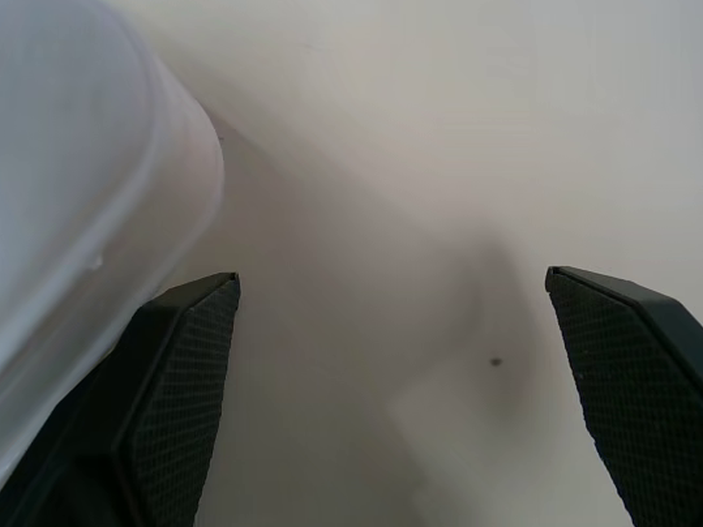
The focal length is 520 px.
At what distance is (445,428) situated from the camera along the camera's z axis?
10.3 cm

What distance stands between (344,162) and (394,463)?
70mm

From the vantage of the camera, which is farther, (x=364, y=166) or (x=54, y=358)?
(x=364, y=166)

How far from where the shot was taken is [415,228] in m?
0.122

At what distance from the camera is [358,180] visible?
12.5cm

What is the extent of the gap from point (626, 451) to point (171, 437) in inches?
2.48

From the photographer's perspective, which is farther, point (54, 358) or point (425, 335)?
point (425, 335)

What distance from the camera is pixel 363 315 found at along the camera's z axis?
110 millimetres

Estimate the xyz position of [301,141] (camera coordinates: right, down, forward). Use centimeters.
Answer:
(-1.2, -3.0, 12.6)

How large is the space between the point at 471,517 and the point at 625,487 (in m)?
0.033

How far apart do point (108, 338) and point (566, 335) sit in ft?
0.255

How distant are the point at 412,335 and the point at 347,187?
3.9 centimetres

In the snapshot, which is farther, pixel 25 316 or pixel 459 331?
pixel 459 331

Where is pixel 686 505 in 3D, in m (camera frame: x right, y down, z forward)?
(0.040, 0.029, 0.062)

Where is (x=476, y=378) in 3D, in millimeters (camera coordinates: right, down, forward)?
(26, 24, 108)

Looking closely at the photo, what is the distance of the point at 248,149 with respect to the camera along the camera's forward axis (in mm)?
121

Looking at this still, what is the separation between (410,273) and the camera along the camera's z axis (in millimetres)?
116

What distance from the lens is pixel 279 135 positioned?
126 mm

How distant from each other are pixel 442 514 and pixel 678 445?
4.9 cm

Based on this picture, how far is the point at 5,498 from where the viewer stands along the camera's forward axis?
0.056 metres

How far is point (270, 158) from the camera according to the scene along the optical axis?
121 millimetres
